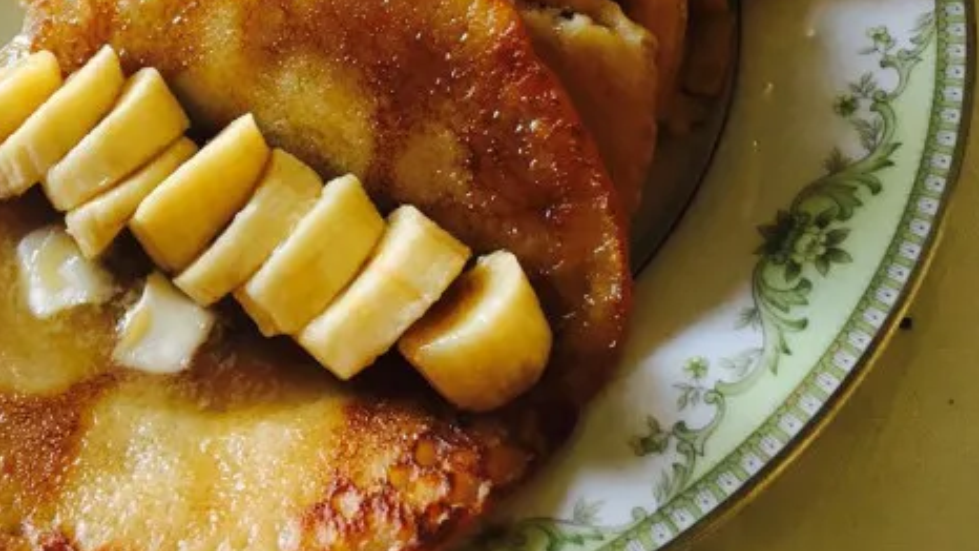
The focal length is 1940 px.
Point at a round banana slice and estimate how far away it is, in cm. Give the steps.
Location: (482, 337)
Opposite edges: (448, 398), (522, 268)
Apparent size = √((522 − 448)² + (398 − 268)²) = 150 px
Actual size ≈ 2.8 cm
Distance = focal length × actual size ÷ apparent size = 1940 × 2.8 ÷ 150 = 36.2 cm
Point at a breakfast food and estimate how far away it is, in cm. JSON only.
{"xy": [307, 129], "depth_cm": 40.1}
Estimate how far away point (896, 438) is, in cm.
38.0
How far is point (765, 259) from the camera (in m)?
0.382
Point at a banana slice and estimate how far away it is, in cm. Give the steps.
Location: (385, 293)
Opposite edges: (322, 364), (444, 230)
Apparent size = √((444 − 322)² + (364 − 230)²) = 181 px
Actual size ≈ 3.5 cm
Distance = focal length × actual size ÷ apparent size = 1940 × 3.5 ÷ 181 = 37.5 cm
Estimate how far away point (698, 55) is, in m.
0.420
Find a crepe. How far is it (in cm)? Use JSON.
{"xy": [248, 409], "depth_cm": 38.3}
